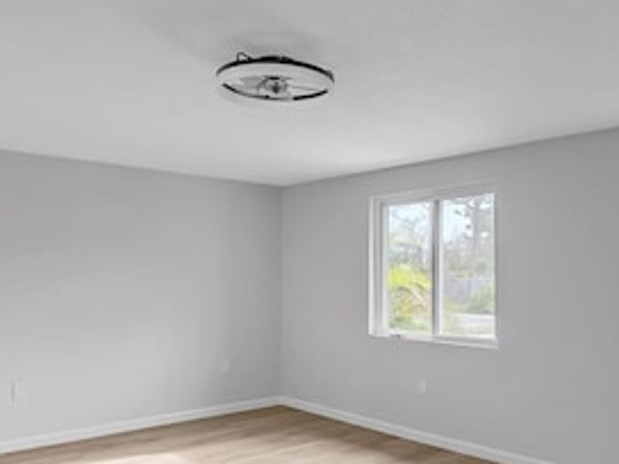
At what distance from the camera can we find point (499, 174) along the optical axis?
14.9ft

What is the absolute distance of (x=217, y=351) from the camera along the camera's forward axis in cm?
611

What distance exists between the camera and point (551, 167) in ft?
13.7

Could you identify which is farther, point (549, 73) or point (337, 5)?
point (549, 73)

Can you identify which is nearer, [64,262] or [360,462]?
[360,462]

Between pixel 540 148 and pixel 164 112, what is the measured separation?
8.13 ft

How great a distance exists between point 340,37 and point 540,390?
284cm

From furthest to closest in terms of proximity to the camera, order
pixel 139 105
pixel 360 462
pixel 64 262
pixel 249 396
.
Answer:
pixel 249 396 → pixel 64 262 → pixel 360 462 → pixel 139 105

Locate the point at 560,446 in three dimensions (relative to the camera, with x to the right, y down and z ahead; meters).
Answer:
(1.70, 1.45, 3.94)

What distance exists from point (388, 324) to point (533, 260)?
1694 mm

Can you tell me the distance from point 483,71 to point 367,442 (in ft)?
10.6

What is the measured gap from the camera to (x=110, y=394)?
5432mm

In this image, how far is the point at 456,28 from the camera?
2.45m

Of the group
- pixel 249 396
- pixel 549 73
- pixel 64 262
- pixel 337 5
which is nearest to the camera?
pixel 337 5

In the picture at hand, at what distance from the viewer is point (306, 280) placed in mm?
6314

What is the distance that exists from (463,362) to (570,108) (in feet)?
7.02

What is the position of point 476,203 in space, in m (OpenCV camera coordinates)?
(1.35, -0.21, 4.89)

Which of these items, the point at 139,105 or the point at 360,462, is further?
the point at 360,462

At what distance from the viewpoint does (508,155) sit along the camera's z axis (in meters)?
4.48

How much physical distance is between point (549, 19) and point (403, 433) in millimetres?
3745

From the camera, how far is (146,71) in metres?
3.10

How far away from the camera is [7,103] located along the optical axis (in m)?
3.76

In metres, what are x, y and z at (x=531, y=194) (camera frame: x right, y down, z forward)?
(1.58, -0.26, 4.32)
